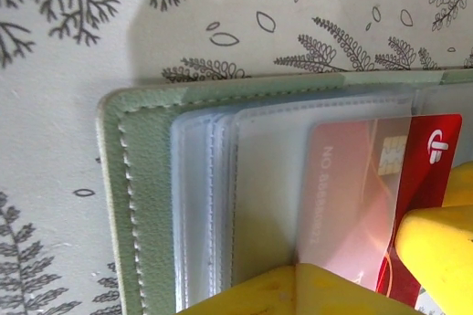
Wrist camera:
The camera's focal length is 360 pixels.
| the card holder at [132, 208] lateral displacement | left by 33 millimetres |
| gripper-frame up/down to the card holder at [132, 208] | up by 31 millimetres |
